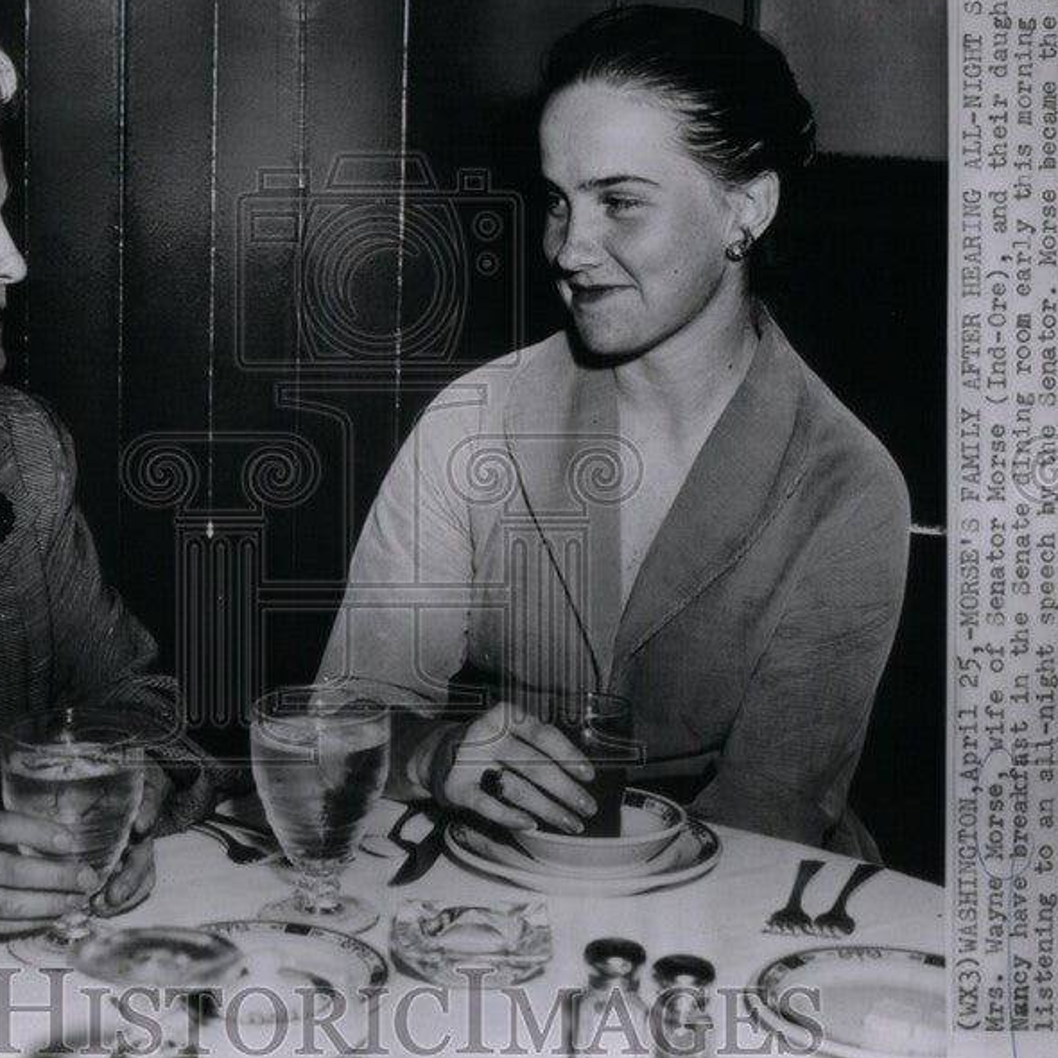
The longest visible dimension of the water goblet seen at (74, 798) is 0.15 m.
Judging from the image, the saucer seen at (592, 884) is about 0.16 m long.
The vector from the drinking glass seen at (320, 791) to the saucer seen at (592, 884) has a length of 0.18 m.
